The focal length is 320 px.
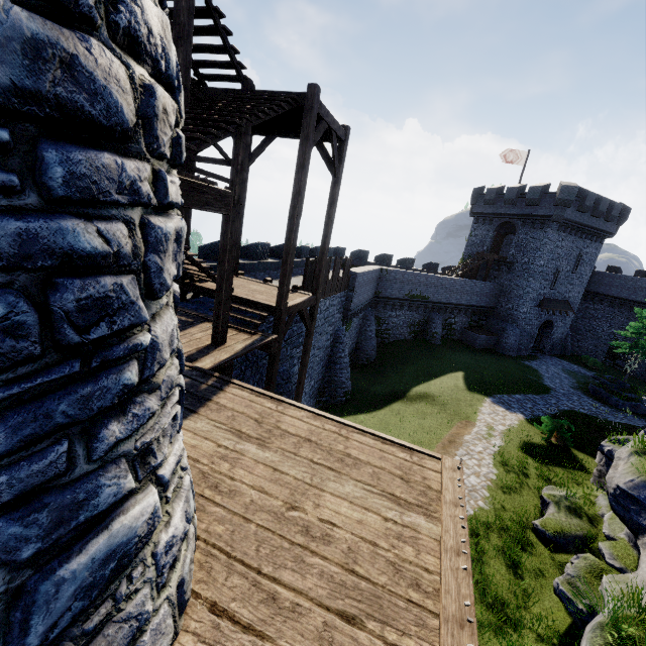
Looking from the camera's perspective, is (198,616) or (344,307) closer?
(198,616)

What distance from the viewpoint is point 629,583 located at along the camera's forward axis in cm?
669

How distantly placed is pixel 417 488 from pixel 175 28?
31.9 feet

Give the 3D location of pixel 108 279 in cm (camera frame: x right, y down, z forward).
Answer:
(-107, -22, 161)

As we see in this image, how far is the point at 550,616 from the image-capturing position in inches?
331

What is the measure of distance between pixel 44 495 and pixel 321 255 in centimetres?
1114

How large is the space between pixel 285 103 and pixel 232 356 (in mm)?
6434

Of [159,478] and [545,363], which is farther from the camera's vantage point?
[545,363]

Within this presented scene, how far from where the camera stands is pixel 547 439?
57.7 feet

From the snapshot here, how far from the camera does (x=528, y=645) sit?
7660mm

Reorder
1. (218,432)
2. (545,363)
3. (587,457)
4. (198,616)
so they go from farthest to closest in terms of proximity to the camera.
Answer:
(545,363)
(587,457)
(218,432)
(198,616)

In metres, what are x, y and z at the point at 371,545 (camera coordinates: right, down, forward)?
(0.52, 2.38, 3.46)

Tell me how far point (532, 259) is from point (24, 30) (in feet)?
129

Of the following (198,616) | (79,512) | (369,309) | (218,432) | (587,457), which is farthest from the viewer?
(369,309)

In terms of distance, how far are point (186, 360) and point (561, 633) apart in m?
11.0

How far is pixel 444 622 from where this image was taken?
2832mm

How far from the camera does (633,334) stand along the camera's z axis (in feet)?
98.0

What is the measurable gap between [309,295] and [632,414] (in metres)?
25.7

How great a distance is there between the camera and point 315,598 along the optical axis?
2.87 m

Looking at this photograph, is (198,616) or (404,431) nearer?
(198,616)

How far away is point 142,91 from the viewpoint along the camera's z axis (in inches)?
64.5

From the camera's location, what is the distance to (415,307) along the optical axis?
1267 inches

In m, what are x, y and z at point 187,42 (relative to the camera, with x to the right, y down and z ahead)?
(-2.89, -5.96, 6.87)
